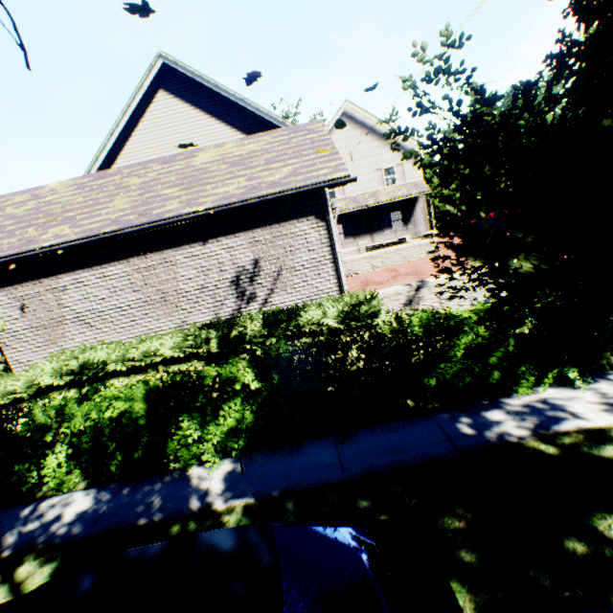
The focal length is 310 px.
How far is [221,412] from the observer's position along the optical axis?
5.19m

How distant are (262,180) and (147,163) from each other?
4.70 m

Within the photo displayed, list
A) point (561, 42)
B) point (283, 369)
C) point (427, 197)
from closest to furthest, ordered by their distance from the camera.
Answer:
point (561, 42) → point (283, 369) → point (427, 197)

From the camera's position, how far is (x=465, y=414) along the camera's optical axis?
5.38m

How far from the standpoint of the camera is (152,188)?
362 inches

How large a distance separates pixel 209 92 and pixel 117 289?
1109cm

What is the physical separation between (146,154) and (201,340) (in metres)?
11.6

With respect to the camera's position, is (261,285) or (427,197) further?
(427,197)

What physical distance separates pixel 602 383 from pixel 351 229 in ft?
71.4

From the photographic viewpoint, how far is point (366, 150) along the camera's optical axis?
2438 cm

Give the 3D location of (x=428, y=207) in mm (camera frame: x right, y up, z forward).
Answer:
(15315, 12432, 38438)

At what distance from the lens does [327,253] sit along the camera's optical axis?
28.5 feet

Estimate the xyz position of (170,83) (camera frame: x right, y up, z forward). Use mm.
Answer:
(-6321, 10314, 14195)

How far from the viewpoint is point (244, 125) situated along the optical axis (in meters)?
14.7

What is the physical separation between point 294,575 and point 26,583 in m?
4.61

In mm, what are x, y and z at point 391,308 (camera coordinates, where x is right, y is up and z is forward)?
(2502, -71, 9047)

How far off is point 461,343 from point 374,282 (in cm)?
772

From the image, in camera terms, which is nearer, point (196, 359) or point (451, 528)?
point (451, 528)

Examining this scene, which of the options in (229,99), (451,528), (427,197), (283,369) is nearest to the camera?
(451,528)

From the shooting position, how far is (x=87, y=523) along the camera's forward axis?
193 inches

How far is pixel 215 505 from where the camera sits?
4.66 metres

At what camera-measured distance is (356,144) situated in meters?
24.2
